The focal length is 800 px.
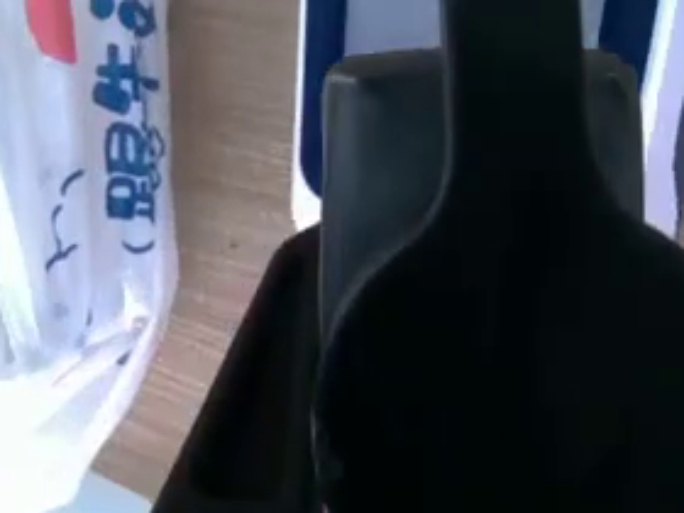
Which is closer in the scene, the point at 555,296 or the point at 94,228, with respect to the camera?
the point at 555,296

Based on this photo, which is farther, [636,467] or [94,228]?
[94,228]

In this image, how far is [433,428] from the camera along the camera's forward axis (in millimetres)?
63

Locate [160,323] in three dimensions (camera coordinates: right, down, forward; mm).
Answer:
(-63, 24, 282)

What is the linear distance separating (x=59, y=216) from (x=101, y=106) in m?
0.037

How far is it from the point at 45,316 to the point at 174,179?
0.296ft

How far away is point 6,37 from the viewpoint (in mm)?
226

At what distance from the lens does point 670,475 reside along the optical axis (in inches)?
2.42

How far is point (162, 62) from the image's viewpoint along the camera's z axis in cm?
27.2

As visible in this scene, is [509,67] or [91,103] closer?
[509,67]

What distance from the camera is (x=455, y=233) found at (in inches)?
2.51

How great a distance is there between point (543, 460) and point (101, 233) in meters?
0.217

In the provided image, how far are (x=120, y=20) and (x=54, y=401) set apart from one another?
130 mm

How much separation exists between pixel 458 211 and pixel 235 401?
0.134 feet

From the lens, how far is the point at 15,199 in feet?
0.762

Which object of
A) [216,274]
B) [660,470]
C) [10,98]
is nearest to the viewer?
[660,470]

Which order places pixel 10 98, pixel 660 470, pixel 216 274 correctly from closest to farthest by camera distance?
pixel 660 470, pixel 10 98, pixel 216 274

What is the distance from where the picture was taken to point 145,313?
273mm

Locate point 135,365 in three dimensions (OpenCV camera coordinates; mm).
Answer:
(-71, 38, 278)

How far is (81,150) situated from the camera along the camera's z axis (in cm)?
24.8

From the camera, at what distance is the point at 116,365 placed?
0.278 metres

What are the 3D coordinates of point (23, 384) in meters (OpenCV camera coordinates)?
(-0.095, 0.038, 0.242)
